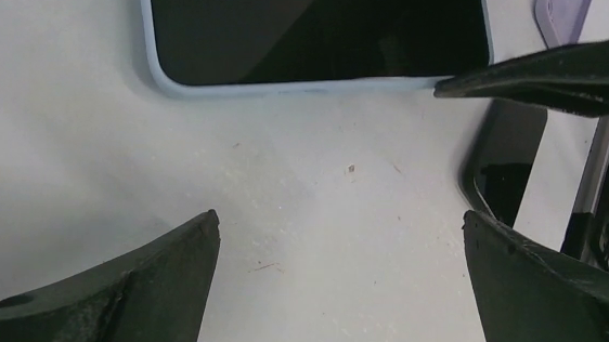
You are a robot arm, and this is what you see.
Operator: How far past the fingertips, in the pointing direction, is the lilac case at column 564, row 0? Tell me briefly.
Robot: 33.4cm forward.
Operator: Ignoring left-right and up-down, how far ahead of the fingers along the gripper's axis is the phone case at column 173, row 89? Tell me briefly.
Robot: Looks like 4.0cm.
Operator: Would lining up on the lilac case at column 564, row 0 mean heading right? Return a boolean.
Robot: true
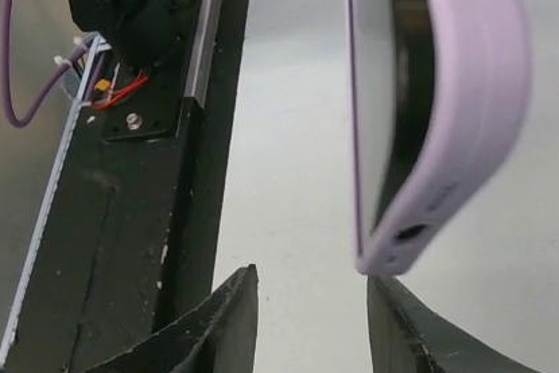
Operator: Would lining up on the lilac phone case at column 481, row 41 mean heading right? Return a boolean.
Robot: true
